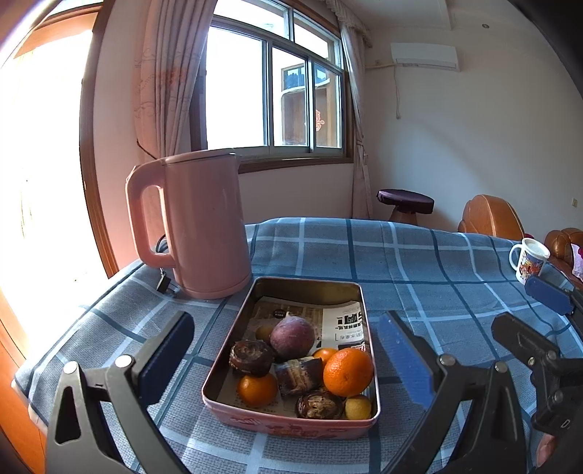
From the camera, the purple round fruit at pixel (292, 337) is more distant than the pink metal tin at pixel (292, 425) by 7.7 centimetres.
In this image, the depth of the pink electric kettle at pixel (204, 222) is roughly 30.8 centimetres.
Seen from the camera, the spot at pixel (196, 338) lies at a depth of 26.2 centimetres.
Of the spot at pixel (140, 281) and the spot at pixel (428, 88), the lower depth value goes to the spot at pixel (140, 281).
